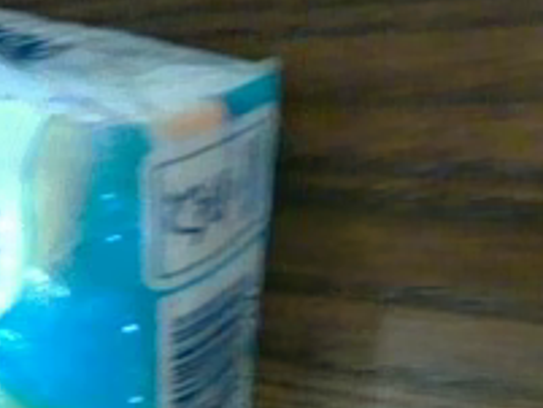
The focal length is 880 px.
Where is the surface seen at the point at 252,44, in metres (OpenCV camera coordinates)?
(-0.002, -0.016, 0.090)

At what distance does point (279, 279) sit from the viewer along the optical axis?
0.098m

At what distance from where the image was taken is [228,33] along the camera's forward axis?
0.091 metres

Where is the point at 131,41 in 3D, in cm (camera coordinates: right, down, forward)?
(-1.5, -1.7, 9.1)

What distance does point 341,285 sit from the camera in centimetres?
9.4

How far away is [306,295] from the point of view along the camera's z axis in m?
0.097

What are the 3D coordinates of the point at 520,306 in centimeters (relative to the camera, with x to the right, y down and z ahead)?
(2.4, 1.0, 8.6)

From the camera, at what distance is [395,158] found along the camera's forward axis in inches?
3.41

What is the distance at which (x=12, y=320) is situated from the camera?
0.249 feet

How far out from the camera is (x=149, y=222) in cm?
7.1

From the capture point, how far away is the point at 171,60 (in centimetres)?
8.6

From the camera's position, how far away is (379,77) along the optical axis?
85mm
